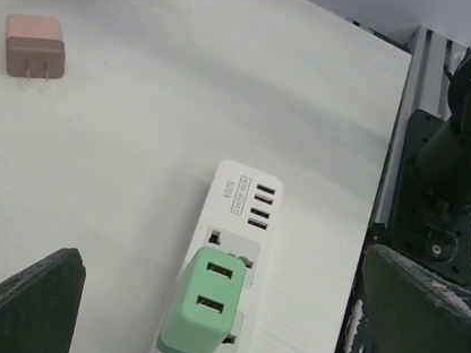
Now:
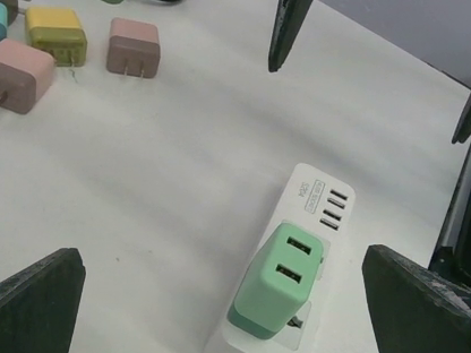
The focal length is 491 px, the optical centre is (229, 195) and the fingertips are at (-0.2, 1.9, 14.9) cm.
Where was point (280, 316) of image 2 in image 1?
[209, 343]
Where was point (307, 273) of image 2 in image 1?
[230, 297]
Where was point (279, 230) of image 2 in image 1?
[198, 255]
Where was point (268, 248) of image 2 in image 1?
[188, 276]
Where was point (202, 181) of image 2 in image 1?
[125, 191]
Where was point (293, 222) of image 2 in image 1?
[219, 229]
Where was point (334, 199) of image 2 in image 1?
[261, 195]
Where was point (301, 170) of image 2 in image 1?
[225, 167]
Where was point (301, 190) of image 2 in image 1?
[227, 190]
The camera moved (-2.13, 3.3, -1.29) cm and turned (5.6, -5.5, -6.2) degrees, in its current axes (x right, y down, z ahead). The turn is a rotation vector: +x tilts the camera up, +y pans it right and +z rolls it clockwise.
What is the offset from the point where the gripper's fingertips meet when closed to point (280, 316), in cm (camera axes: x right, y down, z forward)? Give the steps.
Same point in image 1: (209, 343)
Lens distortion: small
Without the rotation = (209, 343) rotated by (-5.6, 5.5, 6.2) degrees = (237, 396)
Disparity in y = 396 - 316 = 80 px
Pixels from centre = 396 - 195 = 201 px
Depth = (focal length * move down - pixels from centre * move ahead) / disparity = (491 * 3.3 - 201 * (-1.29)) / 80 = (1620.3 - (-259.29)) / 80 = 1879.59 / 80 = 23.5 cm
Right of the camera = (x - centre x) * depth / focal length = (280 - 229) * 23.5 / 491 = 2.4 cm
Down from the camera = (y - centre y) * depth / focal length = (316 - 195) * 23.5 / 491 = 5.8 cm
Offset = (right, down, depth) - fingertips = (2.4, 5.8, 23.5) - (-0.2, 1.9, 14.9) = (2.6, 3.9, 8.6) cm
Between the fingers? no
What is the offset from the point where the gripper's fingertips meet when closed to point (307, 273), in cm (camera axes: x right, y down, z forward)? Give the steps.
Same point in image 1: (230, 297)
Lens distortion: small
Without the rotation = (230, 297) rotated by (-5.6, 5.5, 6.2) degrees = (264, 351)
Disparity in y = 351 - 273 = 78 px
Pixels from centre = 351 - 195 = 156 px
Depth = (focal length * move down - pixels from centre * move ahead) / disparity = (491 * 3.3 - 156 * (-1.29)) / 78 = (1620.3 - (-201.24)) / 78 = 1821.54 / 78 = 23.4 cm
Right of the camera = (x - centre x) * depth / focal length = (307 - 229) * 23.4 / 491 = 3.7 cm
Down from the camera = (y - centre y) * depth / focal length = (273 - 195) * 23.4 / 491 = 3.7 cm
Offset = (right, down, depth) - fingertips = (3.7, 3.7, 23.4) - (-0.2, 1.9, 14.9) = (3.9, 1.8, 8.5) cm
Between the fingers? no
